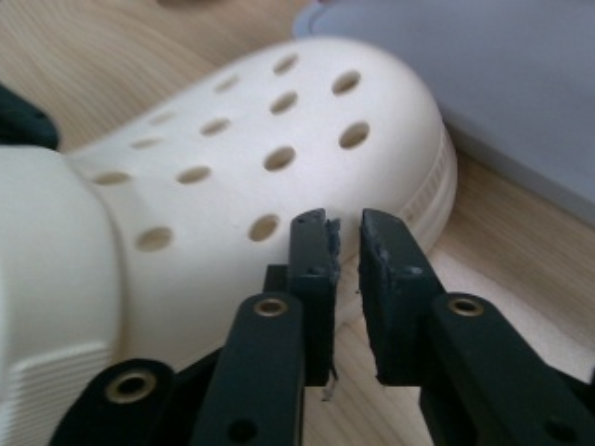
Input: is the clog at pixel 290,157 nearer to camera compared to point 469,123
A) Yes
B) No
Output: A
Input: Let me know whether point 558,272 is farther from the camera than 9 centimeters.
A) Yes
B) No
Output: A
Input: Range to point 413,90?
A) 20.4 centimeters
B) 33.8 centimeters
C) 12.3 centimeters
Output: C
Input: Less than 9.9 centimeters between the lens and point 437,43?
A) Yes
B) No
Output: B
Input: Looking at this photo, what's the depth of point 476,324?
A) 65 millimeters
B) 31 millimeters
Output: A
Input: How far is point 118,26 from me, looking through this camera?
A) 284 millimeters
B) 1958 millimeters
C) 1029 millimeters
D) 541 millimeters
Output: A
